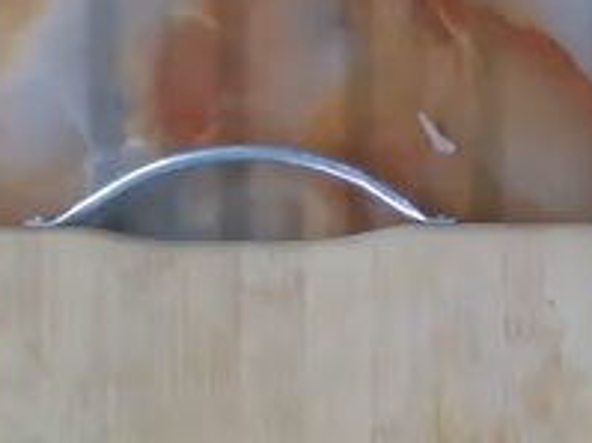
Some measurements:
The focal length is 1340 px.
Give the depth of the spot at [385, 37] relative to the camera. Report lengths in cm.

43.0

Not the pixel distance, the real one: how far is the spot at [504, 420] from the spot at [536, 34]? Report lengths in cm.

12.3

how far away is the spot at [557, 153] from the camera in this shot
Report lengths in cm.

42.0

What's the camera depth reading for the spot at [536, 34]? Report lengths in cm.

42.4

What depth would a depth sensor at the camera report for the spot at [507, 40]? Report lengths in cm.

42.5

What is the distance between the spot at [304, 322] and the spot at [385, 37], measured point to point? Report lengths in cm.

9.5

